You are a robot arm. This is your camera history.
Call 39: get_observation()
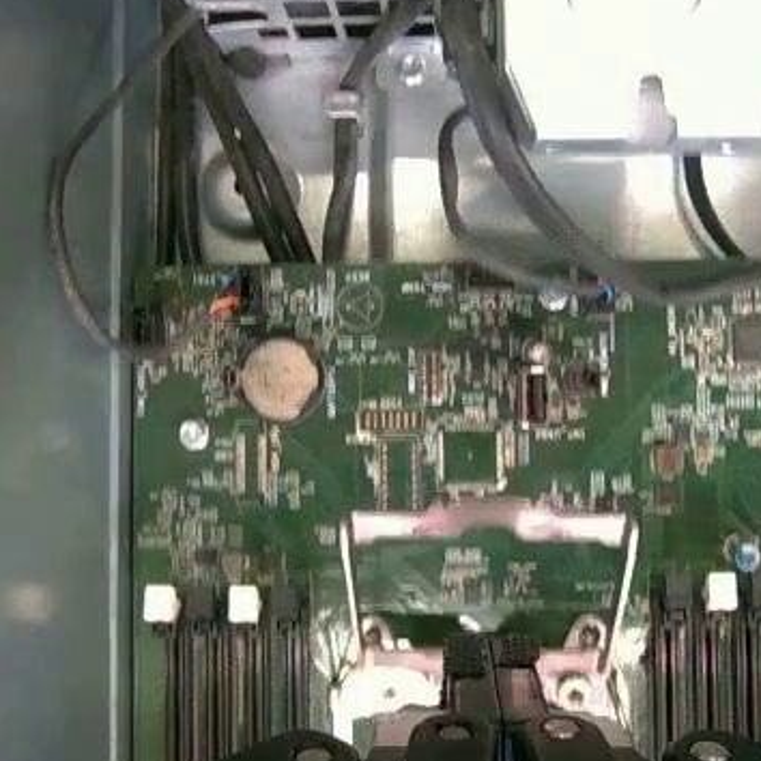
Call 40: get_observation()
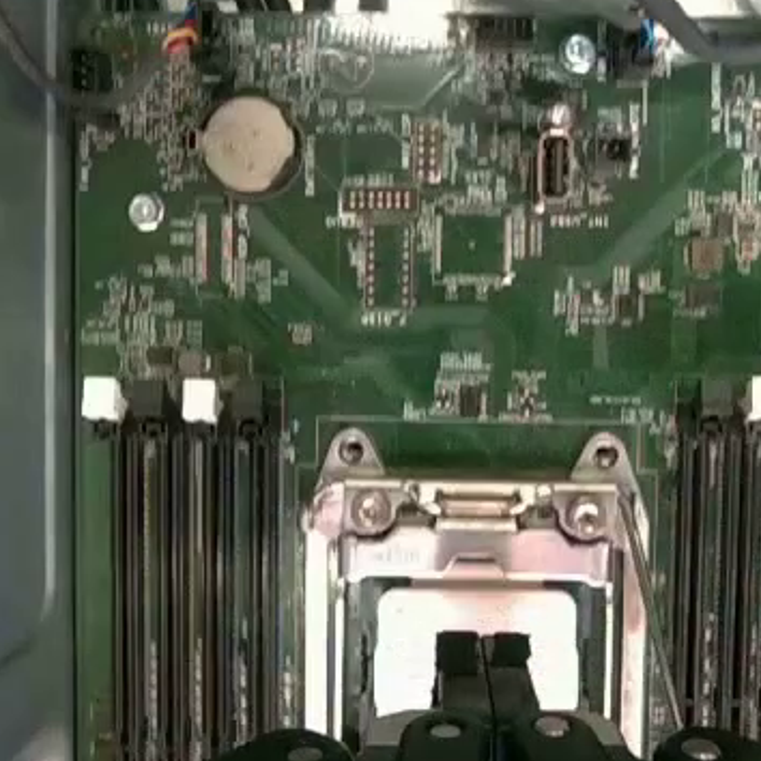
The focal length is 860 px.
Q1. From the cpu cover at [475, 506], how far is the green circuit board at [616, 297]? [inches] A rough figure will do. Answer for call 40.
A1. 2 in

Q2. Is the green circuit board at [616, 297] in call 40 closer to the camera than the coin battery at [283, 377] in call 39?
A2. yes

